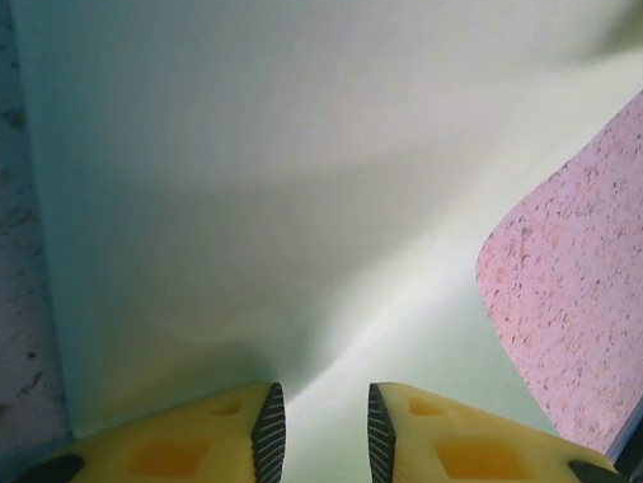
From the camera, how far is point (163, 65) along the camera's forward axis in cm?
6.6

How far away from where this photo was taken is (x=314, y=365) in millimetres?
104

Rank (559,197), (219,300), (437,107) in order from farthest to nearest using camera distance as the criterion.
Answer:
(559,197), (437,107), (219,300)

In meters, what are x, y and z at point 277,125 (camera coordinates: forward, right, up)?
(0.081, -0.007, 0.019)

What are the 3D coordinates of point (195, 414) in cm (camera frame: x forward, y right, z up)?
(7.5, -1.9, -2.6)

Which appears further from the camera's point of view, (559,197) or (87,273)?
(559,197)

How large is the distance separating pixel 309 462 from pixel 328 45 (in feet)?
0.290

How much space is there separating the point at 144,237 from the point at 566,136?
125 millimetres

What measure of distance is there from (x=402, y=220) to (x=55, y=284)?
7.0cm

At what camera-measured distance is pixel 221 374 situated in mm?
89

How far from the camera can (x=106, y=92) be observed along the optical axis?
0.201 ft

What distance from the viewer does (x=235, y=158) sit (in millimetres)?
78

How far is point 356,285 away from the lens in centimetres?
10.5

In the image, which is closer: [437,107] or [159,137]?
[159,137]

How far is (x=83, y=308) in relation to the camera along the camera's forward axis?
0.066 m

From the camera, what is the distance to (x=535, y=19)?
0.118 metres

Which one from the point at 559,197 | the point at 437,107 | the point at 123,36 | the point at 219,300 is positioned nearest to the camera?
the point at 123,36

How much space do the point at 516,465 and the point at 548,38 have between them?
10.5 centimetres

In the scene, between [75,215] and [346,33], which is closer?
[75,215]

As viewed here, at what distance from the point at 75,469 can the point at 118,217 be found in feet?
0.105

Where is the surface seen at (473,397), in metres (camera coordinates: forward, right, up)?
(0.153, 0.046, -0.047)

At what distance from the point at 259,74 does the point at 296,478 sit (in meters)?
0.086

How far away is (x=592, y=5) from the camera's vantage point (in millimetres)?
132
